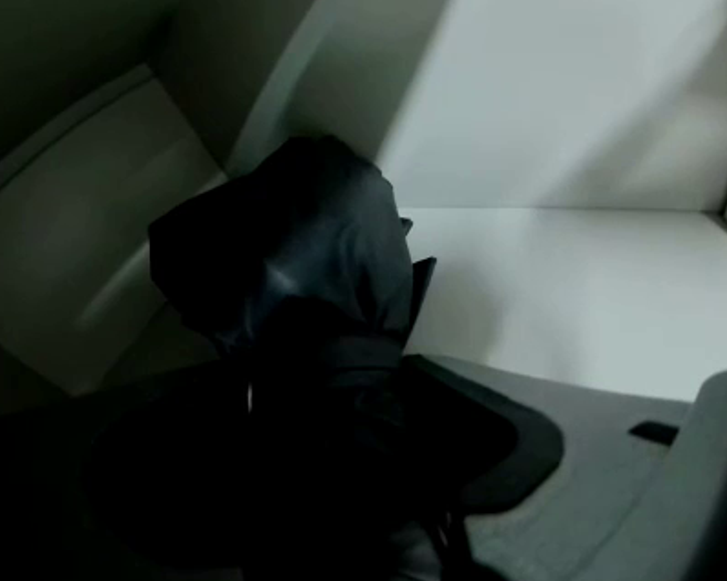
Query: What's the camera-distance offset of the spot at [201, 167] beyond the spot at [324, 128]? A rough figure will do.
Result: 9 centimeters
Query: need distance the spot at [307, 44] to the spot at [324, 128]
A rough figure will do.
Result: 6 centimeters
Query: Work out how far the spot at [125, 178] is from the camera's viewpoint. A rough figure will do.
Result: 19 centimeters
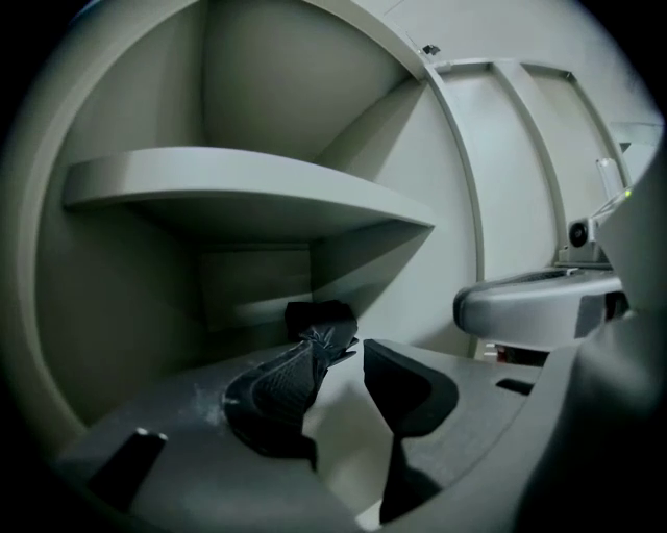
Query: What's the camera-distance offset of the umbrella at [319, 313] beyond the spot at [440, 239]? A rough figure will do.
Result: 8 centimeters
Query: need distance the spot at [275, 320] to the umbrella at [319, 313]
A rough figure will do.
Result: 22 centimeters
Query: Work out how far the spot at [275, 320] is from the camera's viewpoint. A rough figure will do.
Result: 41 centimeters
